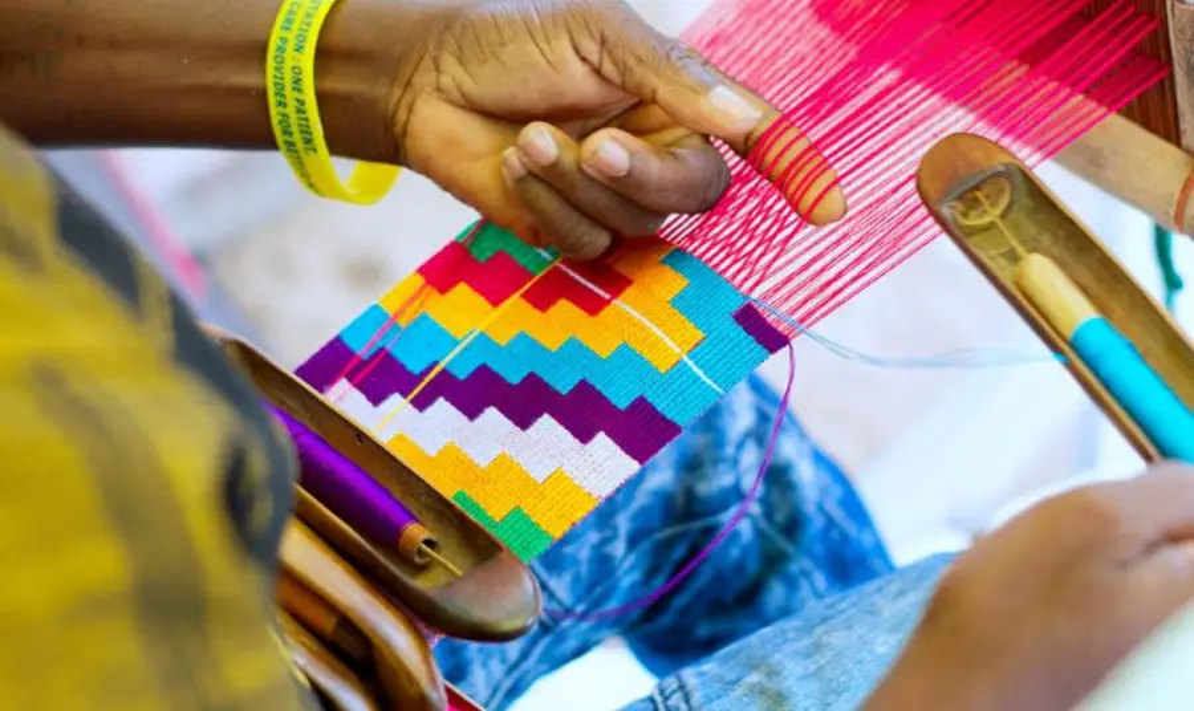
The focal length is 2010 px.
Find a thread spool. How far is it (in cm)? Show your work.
Location: (357, 496)
Opposite edges: (269, 407), (451, 567)
Size in the image = sqrt((451 - 269)^2 + (567 - 407)^2) = 242 px
True size: about 7.0 cm
Depth = focal length * true size / size in the image = 2010 * 7.0 / 242 = 58.1 cm
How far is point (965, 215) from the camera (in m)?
0.59
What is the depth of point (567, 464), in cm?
63.4
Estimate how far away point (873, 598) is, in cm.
65.8
